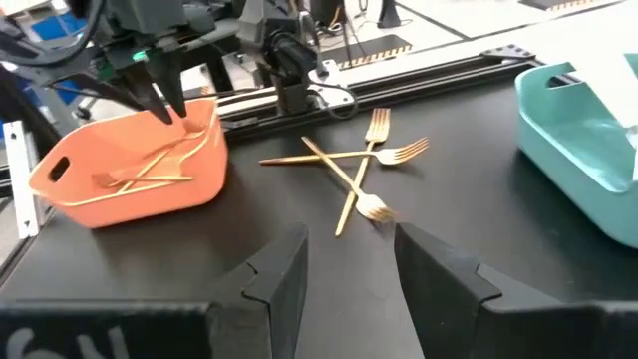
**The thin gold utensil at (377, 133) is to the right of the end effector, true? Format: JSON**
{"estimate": true}

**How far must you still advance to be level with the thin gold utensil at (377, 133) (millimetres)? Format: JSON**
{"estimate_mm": 342}

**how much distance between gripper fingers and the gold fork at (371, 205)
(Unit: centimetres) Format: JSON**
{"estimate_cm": 23.7}

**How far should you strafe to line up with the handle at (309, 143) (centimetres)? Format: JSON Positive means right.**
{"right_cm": -3.2}

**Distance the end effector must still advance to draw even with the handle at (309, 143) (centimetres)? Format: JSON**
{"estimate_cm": 34.9}

